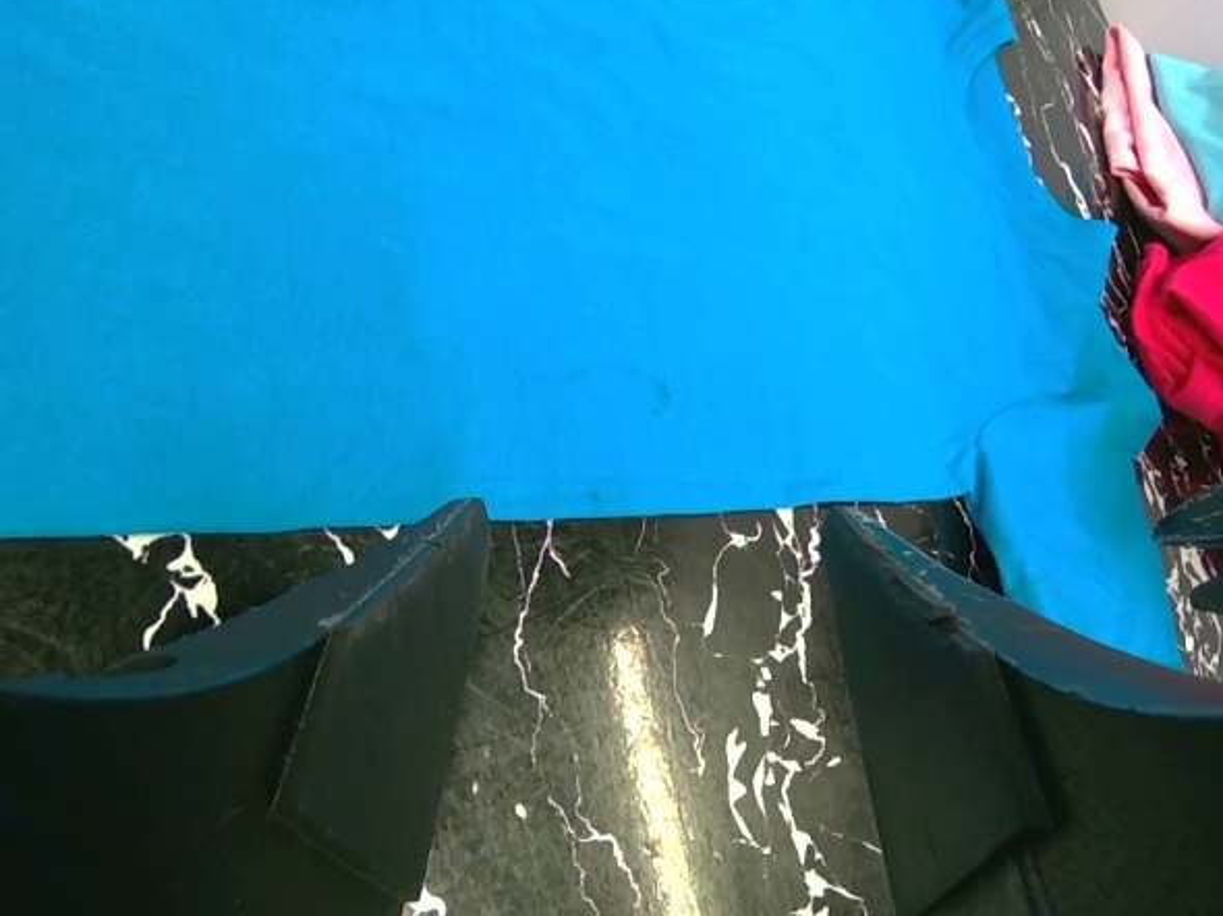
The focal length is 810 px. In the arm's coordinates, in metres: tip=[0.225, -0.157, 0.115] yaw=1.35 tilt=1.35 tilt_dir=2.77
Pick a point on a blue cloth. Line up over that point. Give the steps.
Blue cloth: at (560, 220)
Going straight down, the gripper lands at: (458, 624)
Error right in the image ~ 0.020 m
Error up in the image ~ 0.149 m
Image right, in the arm's axes = (cos(yaw), sin(yaw)) = (cos(1.35), sin(1.35)) = (0.219, 0.976)
Image up, in the arm's axes = (-sin(yaw), cos(yaw)) = (-0.976, 0.219)
Move = error right * image right + error up * image up = 0.020 * (0.219, 0.976) + 0.149 * (-0.976, 0.219) = (-0.141, 0.052) m
New position = tip + move = (0.225, -0.157) + (-0.141, 0.052) = (0.084, -0.105) m
Distance to move = sqrt((-0.141)**2 + 0.052**2) = 0.150 m
Lined up before the move (within 0.02 m)? 0.150 >= 0.02, so no
